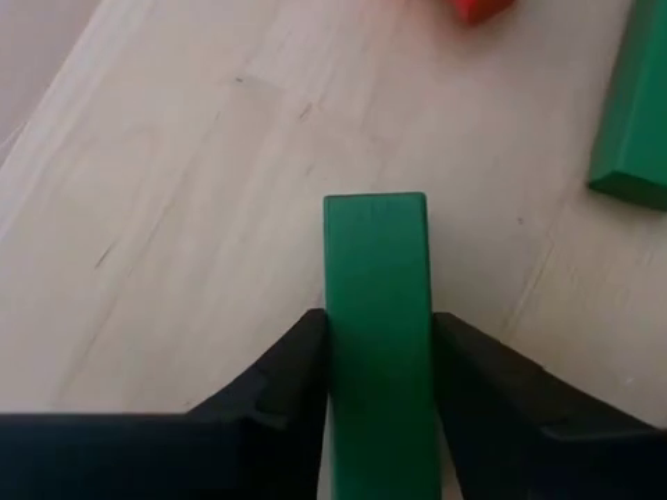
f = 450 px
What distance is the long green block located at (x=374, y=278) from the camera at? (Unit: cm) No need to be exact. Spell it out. Nine centimetres
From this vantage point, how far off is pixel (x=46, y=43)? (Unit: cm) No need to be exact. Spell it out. Twelve centimetres
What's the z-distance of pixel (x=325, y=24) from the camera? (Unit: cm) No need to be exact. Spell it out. Twelve centimetres
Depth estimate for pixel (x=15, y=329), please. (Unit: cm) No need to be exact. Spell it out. Eleven centimetres
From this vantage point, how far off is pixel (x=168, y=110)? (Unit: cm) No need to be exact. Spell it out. Twelve centimetres
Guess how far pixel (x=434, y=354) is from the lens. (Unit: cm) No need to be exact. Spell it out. Nine centimetres
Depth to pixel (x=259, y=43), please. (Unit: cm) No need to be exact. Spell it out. Twelve centimetres
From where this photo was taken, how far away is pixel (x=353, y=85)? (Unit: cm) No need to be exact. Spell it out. Twelve centimetres
